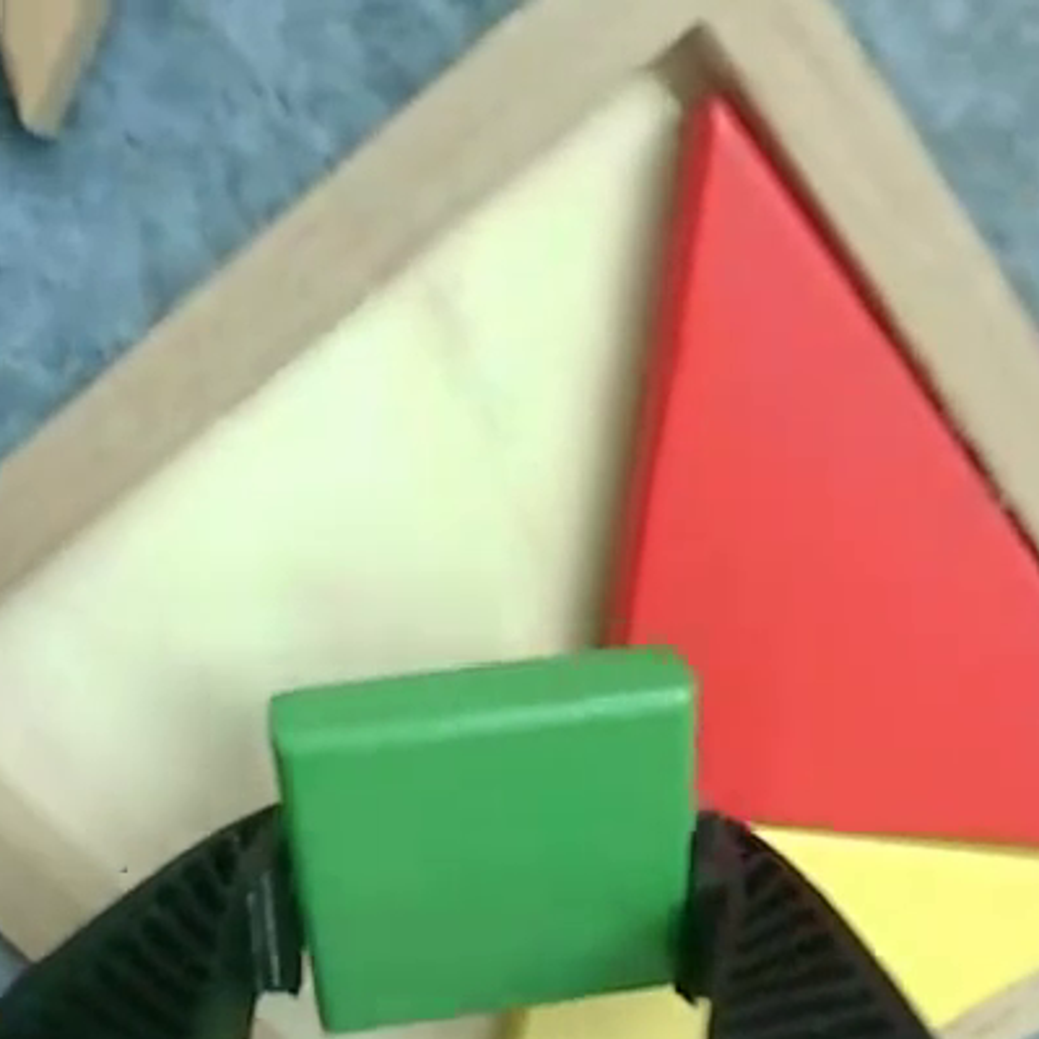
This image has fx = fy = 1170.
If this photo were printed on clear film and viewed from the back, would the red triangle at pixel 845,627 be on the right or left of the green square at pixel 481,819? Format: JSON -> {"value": "left"}
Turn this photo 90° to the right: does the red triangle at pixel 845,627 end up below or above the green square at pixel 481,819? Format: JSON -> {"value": "below"}
